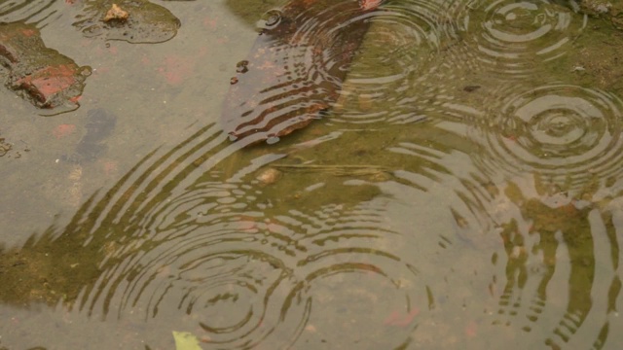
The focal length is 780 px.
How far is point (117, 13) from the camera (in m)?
3.996
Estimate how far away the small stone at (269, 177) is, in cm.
329.8
